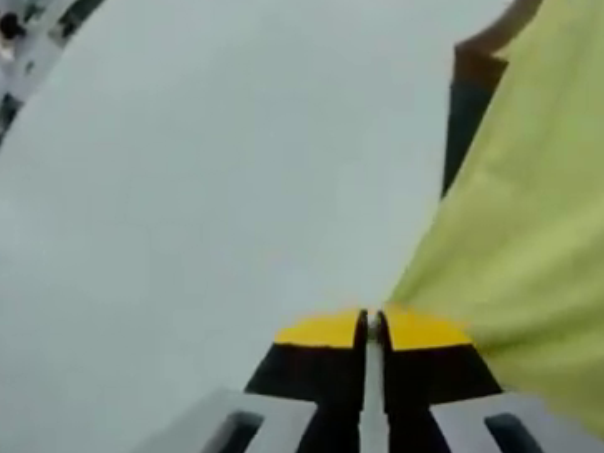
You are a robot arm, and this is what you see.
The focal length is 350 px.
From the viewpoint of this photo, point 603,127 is 10.3 centimeters away.
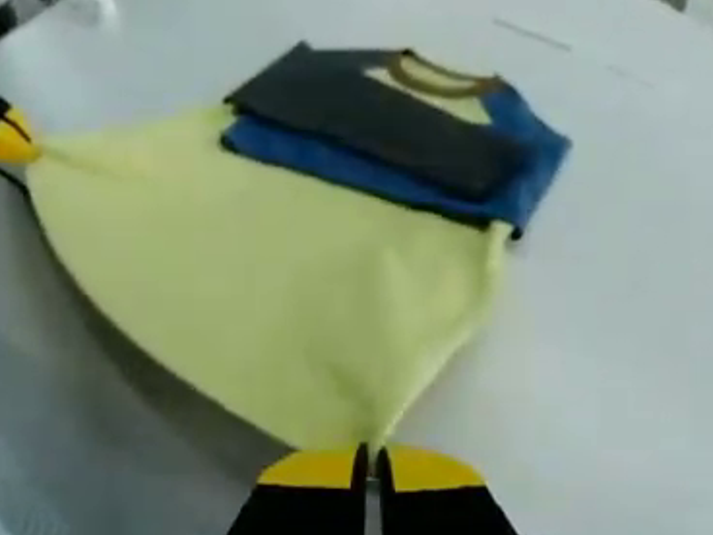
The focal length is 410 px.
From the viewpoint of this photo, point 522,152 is 33.8 centimeters away.
